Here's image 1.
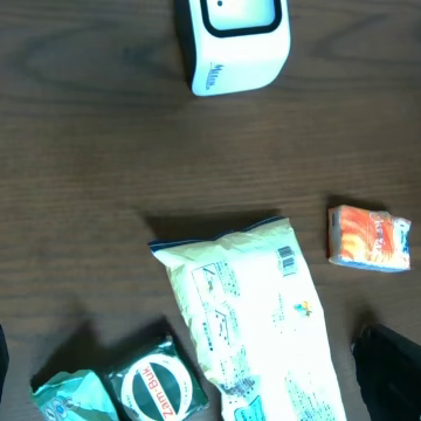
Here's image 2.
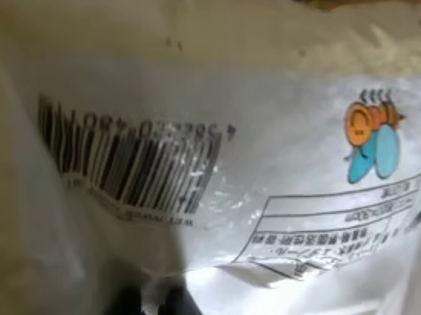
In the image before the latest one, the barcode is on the right.
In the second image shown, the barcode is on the left.
